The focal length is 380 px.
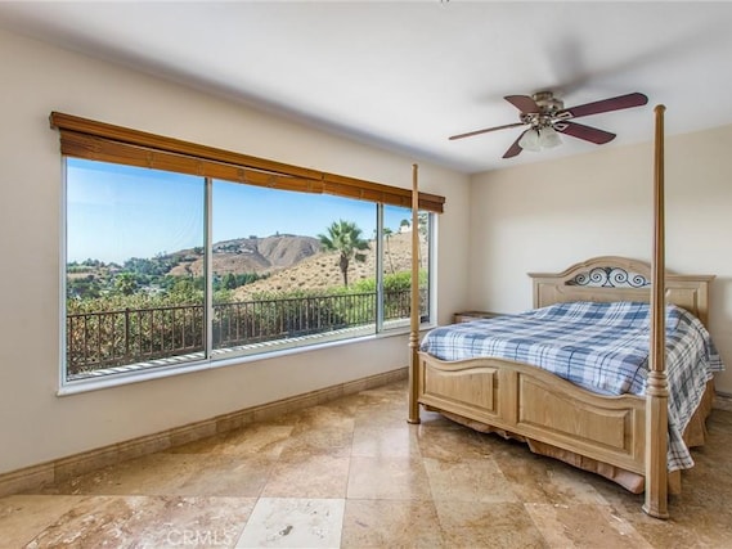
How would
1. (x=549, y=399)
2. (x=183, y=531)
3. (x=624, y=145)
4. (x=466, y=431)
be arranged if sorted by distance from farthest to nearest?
(x=624, y=145), (x=466, y=431), (x=549, y=399), (x=183, y=531)

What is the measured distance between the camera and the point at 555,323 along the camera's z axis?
3.52 meters

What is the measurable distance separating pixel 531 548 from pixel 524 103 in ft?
7.85

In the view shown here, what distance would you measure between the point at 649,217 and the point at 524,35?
2.72m

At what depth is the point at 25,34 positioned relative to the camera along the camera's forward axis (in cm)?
208

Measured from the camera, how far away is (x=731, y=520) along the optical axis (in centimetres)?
188

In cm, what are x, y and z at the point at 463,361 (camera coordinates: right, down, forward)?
(72, 65, 280)

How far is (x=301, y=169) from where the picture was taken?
3296mm

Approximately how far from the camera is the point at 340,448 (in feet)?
8.73

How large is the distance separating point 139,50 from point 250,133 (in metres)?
0.90

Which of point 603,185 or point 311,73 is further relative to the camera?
point 603,185

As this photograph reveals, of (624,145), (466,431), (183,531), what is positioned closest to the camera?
(183,531)

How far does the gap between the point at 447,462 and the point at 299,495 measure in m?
0.96

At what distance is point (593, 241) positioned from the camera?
4.14 m

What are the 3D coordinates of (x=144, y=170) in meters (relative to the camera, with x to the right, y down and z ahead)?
(-1.51, -0.71, 2.60)

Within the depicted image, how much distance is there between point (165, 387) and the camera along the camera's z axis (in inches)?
104

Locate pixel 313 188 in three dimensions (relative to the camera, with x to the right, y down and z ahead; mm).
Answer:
(-470, -771, 3397)

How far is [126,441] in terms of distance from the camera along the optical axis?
2.46m

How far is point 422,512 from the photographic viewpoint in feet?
6.41

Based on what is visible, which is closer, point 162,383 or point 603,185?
point 162,383

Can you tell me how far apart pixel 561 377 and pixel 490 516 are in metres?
0.92

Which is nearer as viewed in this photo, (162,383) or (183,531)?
(183,531)

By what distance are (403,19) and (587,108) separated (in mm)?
1206
